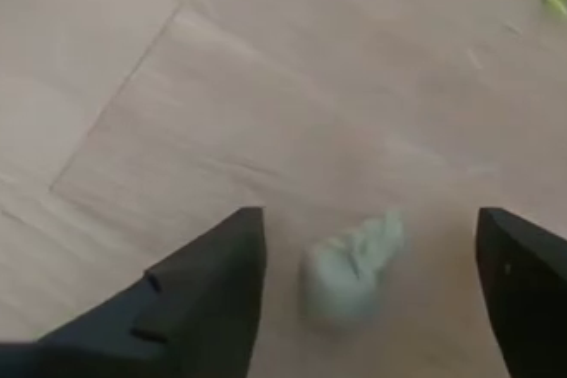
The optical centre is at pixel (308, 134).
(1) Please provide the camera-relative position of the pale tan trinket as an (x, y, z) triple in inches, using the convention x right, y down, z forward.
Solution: [0.3, 1.1, 4.4]
